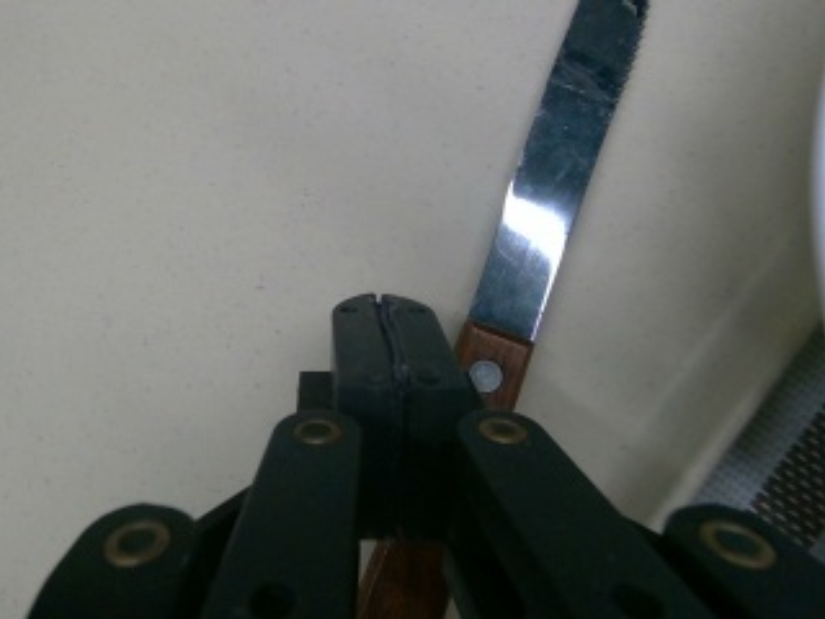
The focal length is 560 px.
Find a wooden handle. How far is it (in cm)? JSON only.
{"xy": [485, 344], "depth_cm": 9.5}
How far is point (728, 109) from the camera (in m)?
0.111
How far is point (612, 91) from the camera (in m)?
0.115
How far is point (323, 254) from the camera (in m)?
0.120
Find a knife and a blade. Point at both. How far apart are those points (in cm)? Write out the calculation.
Knife: pixel (403, 589), depth: about 9.2 cm
Blade: pixel (589, 76), depth: about 11.6 cm
Offset across the image: about 10.4 cm
Depth offset = 11.6 - 9.2 = 2.4 cm
Straight-line distance = sqrt(offset across the image^2 + depth offset^2) = sqrt(10.4^2 + 2.4^2) = 10.7 cm
